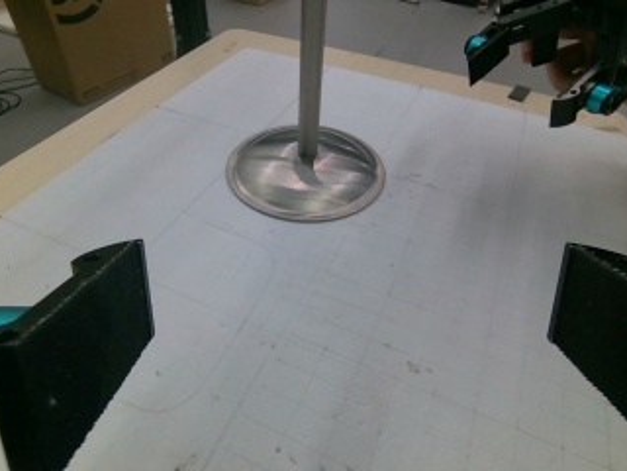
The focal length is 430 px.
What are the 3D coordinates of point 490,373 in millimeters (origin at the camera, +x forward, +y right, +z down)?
(266, 111, 86)

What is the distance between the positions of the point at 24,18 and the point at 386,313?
178.8 centimetres

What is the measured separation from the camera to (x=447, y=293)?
30.8 centimetres

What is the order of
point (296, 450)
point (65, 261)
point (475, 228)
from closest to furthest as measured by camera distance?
1. point (296, 450)
2. point (65, 261)
3. point (475, 228)

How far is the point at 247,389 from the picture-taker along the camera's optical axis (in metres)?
0.249

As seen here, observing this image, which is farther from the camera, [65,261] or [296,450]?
[65,261]

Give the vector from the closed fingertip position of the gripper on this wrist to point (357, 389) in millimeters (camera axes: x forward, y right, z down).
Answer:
(139, 18, 84)

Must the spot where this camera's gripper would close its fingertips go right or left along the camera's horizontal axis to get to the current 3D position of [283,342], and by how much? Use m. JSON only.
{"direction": "left", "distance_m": 0.028}

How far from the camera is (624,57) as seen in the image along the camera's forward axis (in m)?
0.256

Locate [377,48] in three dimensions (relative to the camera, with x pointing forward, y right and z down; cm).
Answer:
(225.7, 33.8, -99.4)

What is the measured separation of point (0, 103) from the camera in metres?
1.620

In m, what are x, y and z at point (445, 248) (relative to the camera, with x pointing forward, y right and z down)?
(0.340, 0.105, 0.010)

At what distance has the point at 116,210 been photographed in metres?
0.349

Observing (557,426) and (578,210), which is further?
(578,210)

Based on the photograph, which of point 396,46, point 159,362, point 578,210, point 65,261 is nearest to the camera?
point 159,362

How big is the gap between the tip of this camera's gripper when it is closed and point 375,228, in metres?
0.242

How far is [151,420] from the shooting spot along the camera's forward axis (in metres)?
0.233

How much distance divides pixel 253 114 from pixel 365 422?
1.131ft

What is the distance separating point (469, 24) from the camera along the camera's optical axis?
2.584 m

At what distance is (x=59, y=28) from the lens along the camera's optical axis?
1.440m

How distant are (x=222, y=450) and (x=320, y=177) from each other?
0.239m

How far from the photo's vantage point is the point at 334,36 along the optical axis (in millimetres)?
2343

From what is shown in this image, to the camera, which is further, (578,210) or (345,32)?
(345,32)

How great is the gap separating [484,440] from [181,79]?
49.8 centimetres

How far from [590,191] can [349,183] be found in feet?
0.764

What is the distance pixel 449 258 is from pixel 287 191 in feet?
0.479

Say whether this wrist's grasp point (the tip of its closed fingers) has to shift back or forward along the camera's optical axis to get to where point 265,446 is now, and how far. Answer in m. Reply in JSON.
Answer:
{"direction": "forward", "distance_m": 0.114}
